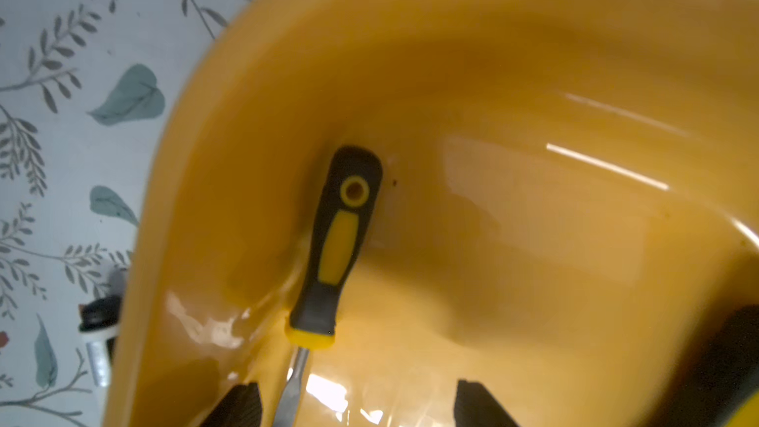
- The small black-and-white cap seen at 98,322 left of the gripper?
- yep
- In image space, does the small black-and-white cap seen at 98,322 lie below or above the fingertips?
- above
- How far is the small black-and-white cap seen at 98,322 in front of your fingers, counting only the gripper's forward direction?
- 3.0 cm
